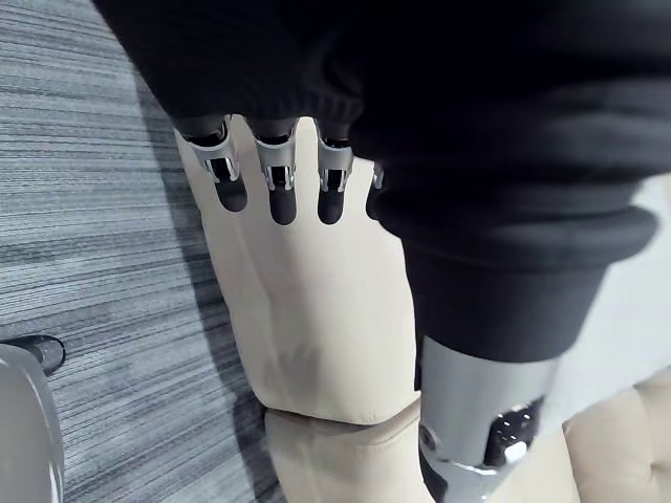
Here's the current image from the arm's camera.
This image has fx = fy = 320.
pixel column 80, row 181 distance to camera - 50 cm.
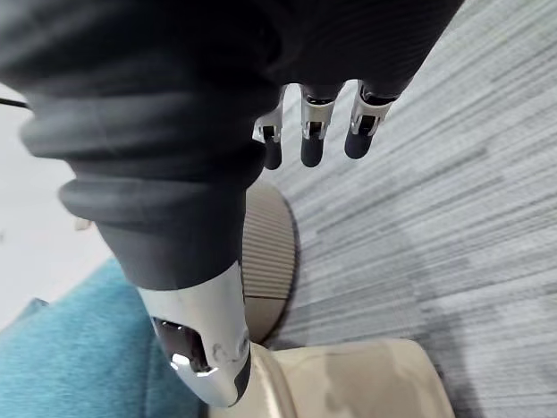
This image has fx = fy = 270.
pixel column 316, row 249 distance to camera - 74 cm.
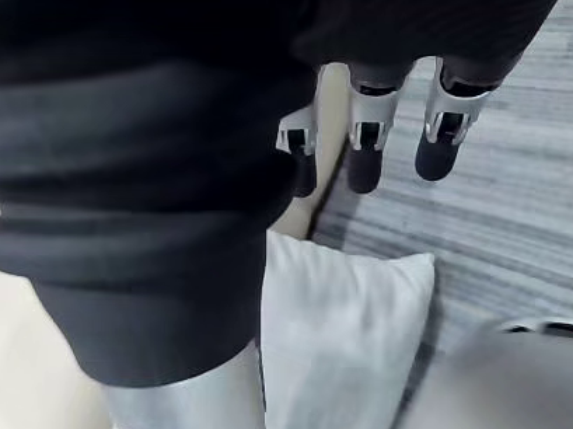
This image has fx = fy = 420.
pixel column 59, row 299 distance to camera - 6 cm.
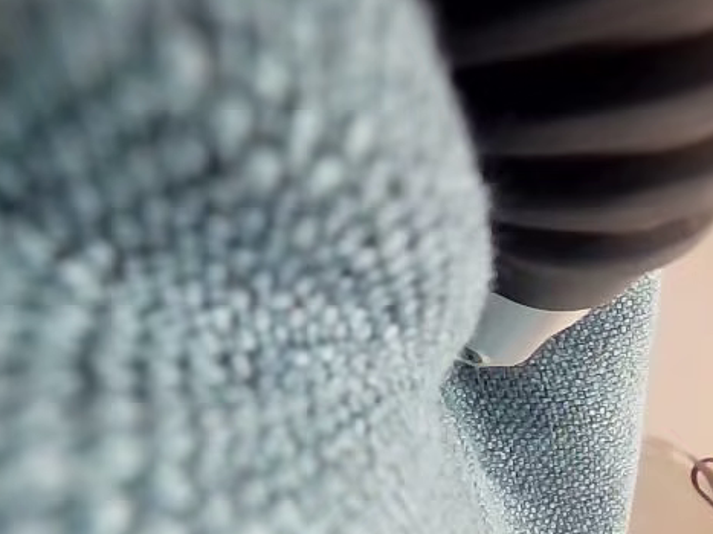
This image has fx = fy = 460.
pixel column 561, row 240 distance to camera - 8 cm.
